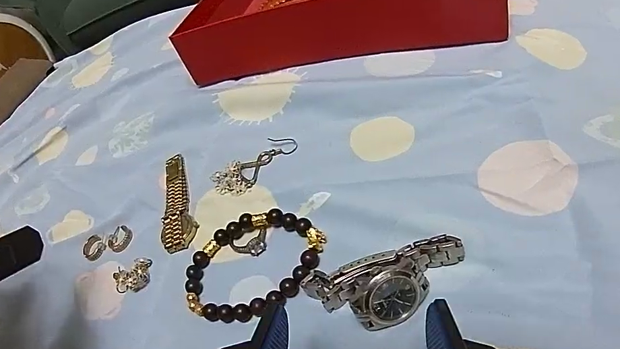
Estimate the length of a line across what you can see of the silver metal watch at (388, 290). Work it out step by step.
Physical size ≈ 2.9 cm
Endpoints: (378, 253), (398, 323)
Size in the image = √((398 − 378)² + (323 − 253)²) = 73 px
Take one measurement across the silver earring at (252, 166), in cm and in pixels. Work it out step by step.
Physical size ≈ 5.3 cm
Endpoints: (216, 191), (294, 140)
Size in the image = √((294 − 216)² + (191 − 140)²) = 93 px
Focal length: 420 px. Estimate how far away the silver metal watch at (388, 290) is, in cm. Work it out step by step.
Depth = focal length × physical size ÷ size in the image = 420 × 2.9 ÷ 73 = 16.7 cm
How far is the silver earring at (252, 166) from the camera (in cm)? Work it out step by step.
Depth = focal length × physical size ÷ size in the image = 420 × 5.3 ÷ 93 = 23.9 cm
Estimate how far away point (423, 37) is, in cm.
25.3
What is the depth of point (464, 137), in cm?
20.4
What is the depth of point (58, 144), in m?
0.333
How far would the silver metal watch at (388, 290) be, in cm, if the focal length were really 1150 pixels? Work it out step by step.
Depth = focal length × physical size ÷ size in the image = 1150 × 2.9 ÷ 73 = 45.7 cm
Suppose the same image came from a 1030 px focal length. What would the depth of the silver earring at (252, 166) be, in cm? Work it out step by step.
Depth = focal length × physical size ÷ size in the image = 1030 × 5.3 ÷ 93 = 58.7 cm
